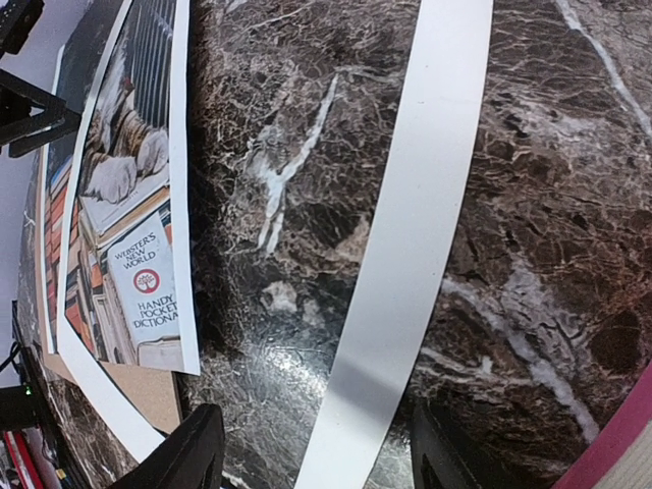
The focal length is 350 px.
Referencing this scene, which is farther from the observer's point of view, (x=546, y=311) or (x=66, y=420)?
(x=66, y=420)

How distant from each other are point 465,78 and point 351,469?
136 millimetres

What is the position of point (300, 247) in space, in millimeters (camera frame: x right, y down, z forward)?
(-6, 1, 122)

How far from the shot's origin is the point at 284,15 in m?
0.131

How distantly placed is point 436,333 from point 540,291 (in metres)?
0.032

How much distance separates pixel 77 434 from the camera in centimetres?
26.4

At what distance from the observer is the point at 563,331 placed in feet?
0.248

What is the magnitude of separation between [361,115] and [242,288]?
0.079m

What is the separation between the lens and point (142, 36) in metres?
0.195

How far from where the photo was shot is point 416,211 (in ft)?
0.328

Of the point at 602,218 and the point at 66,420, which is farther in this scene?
the point at 66,420

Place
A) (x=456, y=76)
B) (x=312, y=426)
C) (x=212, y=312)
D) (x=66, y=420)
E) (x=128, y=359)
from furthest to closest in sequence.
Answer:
1. (x=66, y=420)
2. (x=128, y=359)
3. (x=212, y=312)
4. (x=312, y=426)
5. (x=456, y=76)

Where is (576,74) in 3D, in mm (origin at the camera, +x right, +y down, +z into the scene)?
(75, -49, 73)

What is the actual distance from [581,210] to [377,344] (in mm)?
72

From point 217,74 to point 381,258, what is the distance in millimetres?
120

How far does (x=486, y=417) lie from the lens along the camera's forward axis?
3.36 inches

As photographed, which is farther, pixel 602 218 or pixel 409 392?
pixel 409 392

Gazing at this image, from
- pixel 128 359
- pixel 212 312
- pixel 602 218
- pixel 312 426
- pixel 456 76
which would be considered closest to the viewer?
pixel 602 218

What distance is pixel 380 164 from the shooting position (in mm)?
107

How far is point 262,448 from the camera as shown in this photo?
12.9 cm

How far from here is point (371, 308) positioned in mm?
107

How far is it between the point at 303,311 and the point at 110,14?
1.119ft

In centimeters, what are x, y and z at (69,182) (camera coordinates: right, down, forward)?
(-21.8, -5.5, 25.2)
